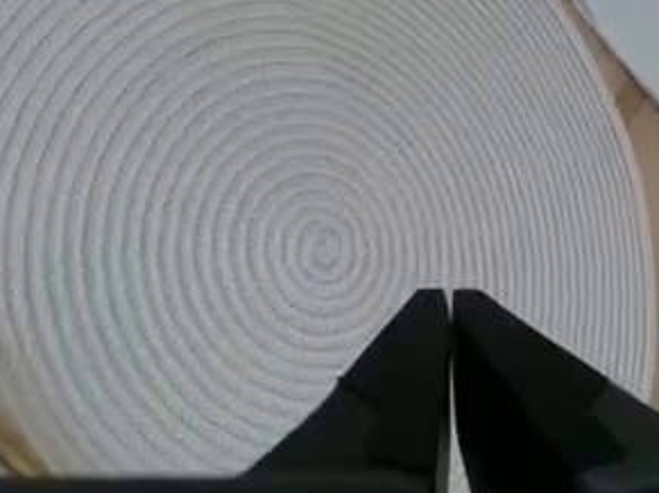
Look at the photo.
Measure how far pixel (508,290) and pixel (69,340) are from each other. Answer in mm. 173 millimeters
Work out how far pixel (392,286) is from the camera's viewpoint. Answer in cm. 27.8 centimeters
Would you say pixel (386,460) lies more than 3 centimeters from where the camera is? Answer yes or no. Yes
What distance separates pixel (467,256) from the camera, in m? 0.298 meters
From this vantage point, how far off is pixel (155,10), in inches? 9.7 inches
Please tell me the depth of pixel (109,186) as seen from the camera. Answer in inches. 9.1 inches
